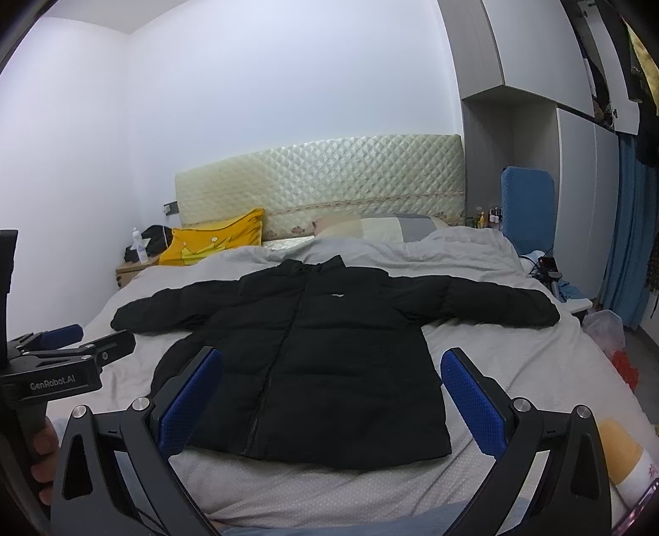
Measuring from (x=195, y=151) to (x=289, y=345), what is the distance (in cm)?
144.4

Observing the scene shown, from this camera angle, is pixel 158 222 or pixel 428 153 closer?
pixel 428 153

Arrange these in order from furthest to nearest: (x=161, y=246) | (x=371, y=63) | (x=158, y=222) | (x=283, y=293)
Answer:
(x=158, y=222), (x=161, y=246), (x=371, y=63), (x=283, y=293)

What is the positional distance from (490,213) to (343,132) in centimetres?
95.8

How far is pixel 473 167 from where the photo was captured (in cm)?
120.9

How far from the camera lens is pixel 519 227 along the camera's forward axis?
2.945 ft

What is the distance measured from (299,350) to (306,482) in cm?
25.0

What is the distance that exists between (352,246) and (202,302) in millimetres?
552

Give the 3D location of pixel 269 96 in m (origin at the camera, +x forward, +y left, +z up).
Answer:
(1.205, 0.341, 0.977)

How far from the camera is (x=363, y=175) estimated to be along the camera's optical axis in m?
1.27

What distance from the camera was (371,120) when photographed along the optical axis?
123.2cm

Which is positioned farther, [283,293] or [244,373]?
[283,293]

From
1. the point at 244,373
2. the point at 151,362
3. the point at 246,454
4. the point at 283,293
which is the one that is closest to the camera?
the point at 246,454

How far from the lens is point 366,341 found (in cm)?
49.0

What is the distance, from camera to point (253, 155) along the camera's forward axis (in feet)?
4.20

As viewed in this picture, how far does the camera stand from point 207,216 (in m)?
1.40

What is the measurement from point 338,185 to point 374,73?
2.318 ft

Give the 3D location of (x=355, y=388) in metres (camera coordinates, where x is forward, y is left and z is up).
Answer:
(0.367, -0.041, -0.185)

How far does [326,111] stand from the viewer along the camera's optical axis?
1229mm

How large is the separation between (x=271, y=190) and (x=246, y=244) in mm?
339

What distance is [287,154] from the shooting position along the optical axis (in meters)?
1.28

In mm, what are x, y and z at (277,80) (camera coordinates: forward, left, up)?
(1165, 296, 1070)

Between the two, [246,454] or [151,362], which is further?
[151,362]
